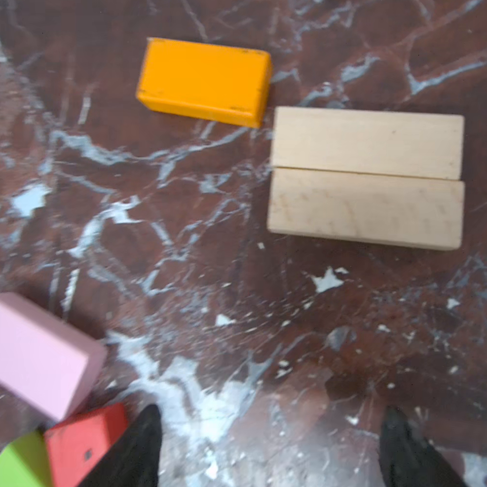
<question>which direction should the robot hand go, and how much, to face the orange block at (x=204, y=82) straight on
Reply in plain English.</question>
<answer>Move the gripper 1.0in left and 3.0in up.</answer>
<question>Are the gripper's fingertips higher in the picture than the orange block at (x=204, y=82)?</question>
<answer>No.</answer>
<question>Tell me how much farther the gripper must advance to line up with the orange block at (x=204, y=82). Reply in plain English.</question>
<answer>About 3.9in.</answer>
